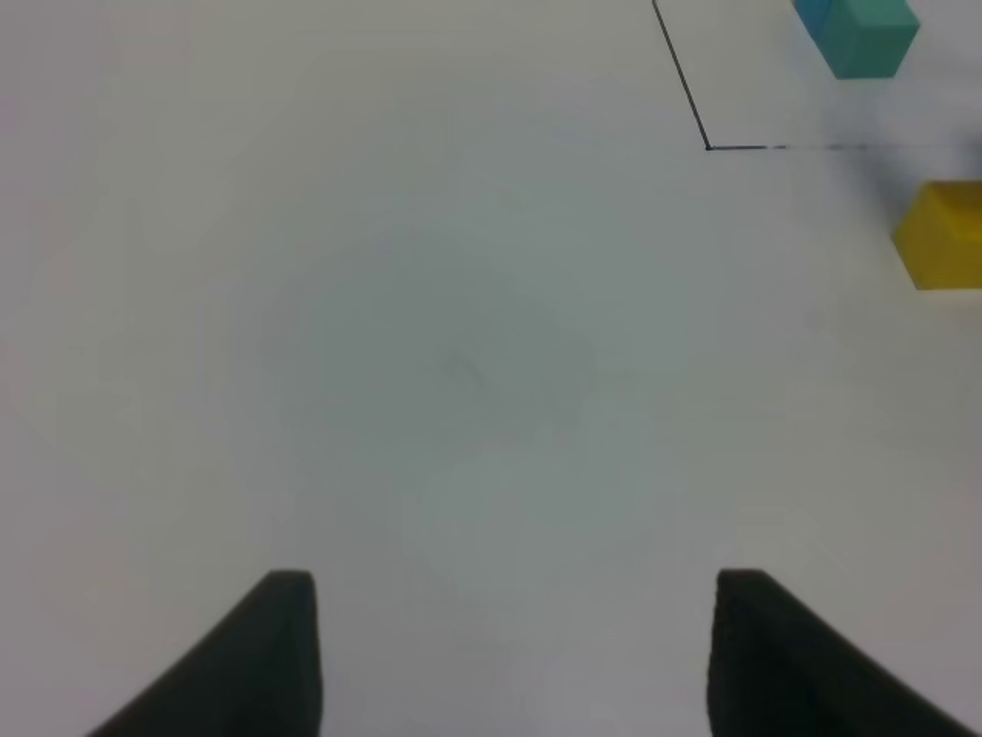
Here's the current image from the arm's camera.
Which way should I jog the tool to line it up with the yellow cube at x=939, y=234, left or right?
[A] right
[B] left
[A] right
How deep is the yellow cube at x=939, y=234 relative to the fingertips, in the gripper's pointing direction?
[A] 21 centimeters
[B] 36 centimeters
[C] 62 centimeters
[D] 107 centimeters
[B] 36 centimeters
